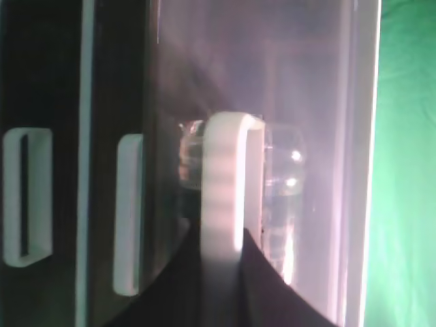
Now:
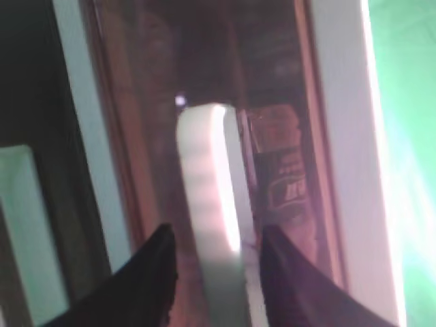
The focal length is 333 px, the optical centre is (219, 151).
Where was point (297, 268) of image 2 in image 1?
on the gripper
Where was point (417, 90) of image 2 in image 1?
[395, 150]
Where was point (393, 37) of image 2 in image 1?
[385, 108]
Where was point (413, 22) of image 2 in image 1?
[401, 101]
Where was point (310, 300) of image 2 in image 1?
on the gripper
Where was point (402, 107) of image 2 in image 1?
[382, 161]
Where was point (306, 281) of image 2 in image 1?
on the gripper
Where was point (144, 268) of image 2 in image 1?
on the gripper
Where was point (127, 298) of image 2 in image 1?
on the gripper
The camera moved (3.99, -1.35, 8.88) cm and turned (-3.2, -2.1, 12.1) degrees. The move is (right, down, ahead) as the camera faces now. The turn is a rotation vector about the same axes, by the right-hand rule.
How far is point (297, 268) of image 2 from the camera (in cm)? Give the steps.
In image 1: it moves with the camera, so can't triangulate
Estimated depth: about 8.7 cm
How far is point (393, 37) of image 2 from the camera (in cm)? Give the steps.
In image 1: (385, 108)
Lens distortion: small
With the camera's turn undone = (385, 108) rotated by (3.2, 2.1, -12.1) degrees = (387, 52)
Shift in y = 52 - 37 = 15 px
Pixels from centre = 52 - 151 = -99 px
Depth = (focal length * move down - pixels from centre * move ahead) / shift = (333 * (-1.35) - (-99) * 8.88) / 15 = (-449.55 - (-879.12)) / 15 = 429.57 / 15 = 28.6 cm
